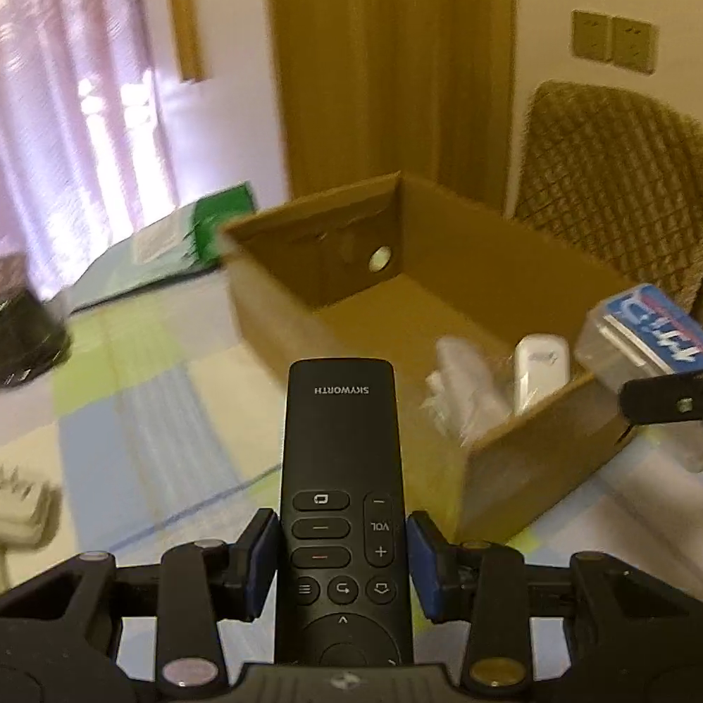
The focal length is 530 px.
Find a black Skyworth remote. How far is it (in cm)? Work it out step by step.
Position in the image: (341, 466)
Opposite edges: (280, 512), (404, 512)
Apparent size = 404 - 280 = 124 px
True size ≈ 3.7 cm
Depth = focal length * true size / apparent size = 530 * 3.7 / 124 = 15.8 cm
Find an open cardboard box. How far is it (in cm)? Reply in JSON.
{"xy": [287, 311], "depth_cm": 36.4}
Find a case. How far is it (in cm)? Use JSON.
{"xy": [646, 339], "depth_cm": 19.0}
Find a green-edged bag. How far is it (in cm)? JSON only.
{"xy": [189, 241], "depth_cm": 61.6}
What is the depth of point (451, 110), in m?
0.841
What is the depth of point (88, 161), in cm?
124.4
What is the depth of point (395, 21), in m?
0.680
